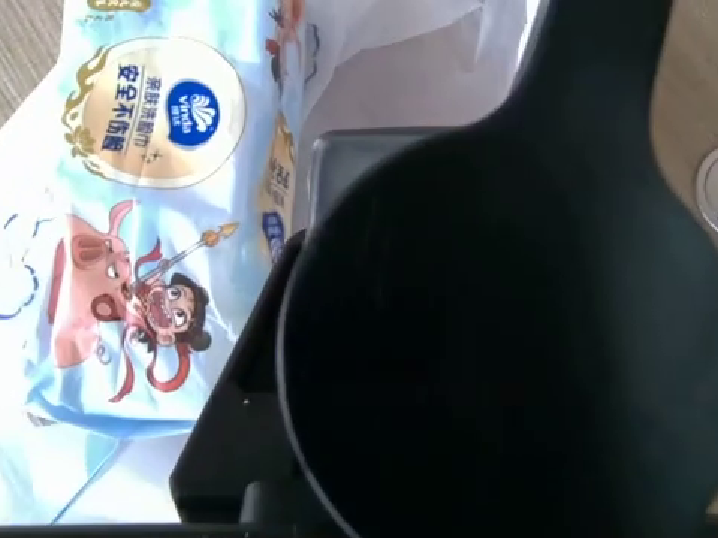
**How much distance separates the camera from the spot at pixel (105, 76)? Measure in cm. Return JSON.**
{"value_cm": 16.1}

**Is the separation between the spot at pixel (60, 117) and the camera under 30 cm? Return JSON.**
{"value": true}

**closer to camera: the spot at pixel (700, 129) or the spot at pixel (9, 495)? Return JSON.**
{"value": "spot at pixel (9, 495)"}

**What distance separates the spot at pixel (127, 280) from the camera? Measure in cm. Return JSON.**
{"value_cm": 14.3}

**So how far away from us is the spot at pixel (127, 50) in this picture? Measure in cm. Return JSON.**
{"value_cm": 16.3}

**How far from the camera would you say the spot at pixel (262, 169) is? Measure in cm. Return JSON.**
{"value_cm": 16.9}

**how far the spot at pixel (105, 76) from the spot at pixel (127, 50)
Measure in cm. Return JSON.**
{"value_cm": 1.2}

